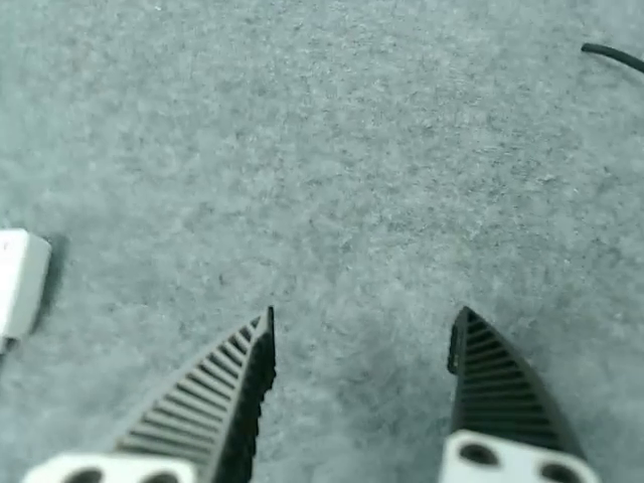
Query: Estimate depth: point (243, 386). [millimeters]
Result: 94 mm
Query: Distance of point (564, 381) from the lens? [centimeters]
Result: 18.9 cm
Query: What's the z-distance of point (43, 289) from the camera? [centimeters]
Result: 22.4 cm
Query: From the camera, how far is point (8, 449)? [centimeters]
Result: 18.7 cm
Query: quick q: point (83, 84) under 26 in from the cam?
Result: yes
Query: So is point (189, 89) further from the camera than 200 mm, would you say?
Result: yes
